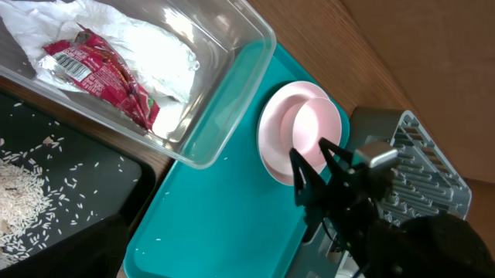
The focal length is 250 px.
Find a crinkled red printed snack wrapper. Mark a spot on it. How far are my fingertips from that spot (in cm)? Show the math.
Where the fingertips would meet: pixel (246, 228), depth: about 9.5 cm
Crinkled red printed snack wrapper: pixel (93, 66), depth: about 24.8 cm
Forward = object depth - fingertip depth = 24.8 - 9.5 = 15.3 cm
Right of the fingertips: about -15.3 cm
Down from the fingertips: about -10.7 cm
Straight-line distance = sqrt(forward^2 + right^2 + down^2) = sqrt(15.3^2 + (-15.3)^2 + (-10.7)^2) = 24.1 cm
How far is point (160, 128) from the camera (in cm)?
33.3
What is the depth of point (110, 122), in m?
0.273
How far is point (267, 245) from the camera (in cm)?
46.5
